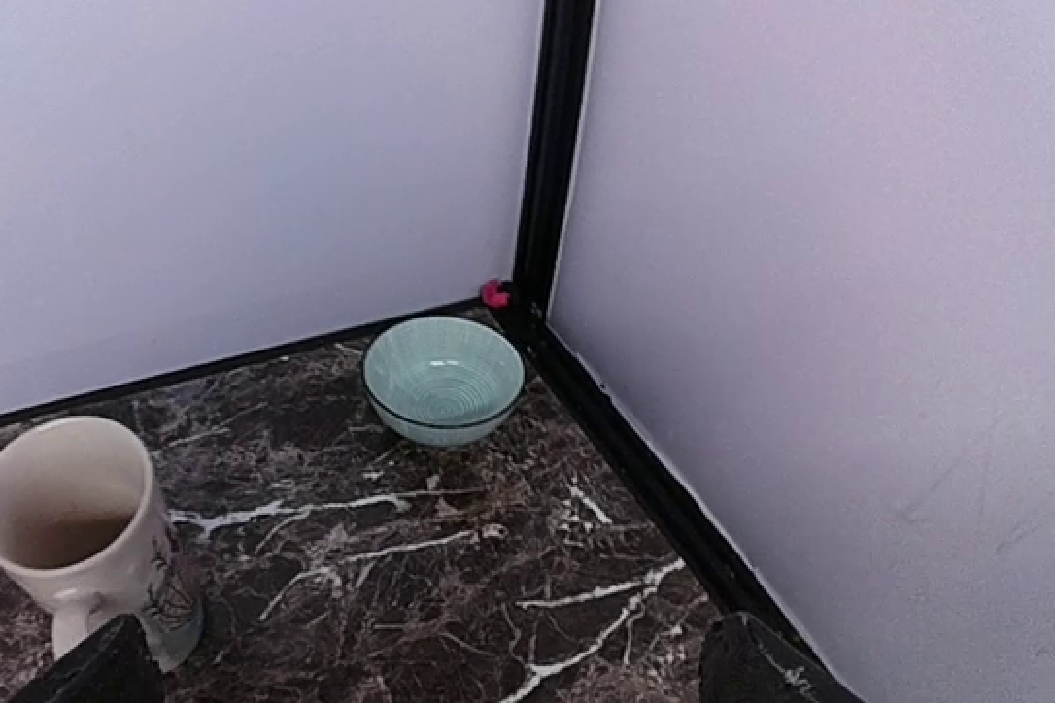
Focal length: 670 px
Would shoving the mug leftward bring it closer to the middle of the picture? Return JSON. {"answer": "no"}
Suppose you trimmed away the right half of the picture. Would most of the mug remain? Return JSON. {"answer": "yes"}
